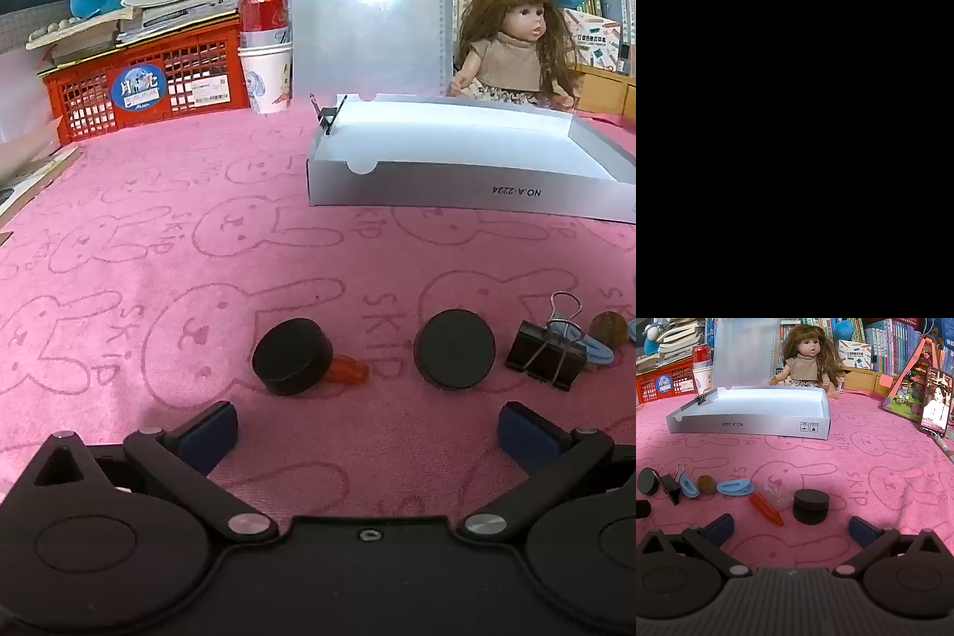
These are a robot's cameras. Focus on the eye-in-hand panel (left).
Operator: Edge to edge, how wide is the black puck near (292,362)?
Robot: The estimated width of the black puck near (292,362) is 3.2 centimeters.
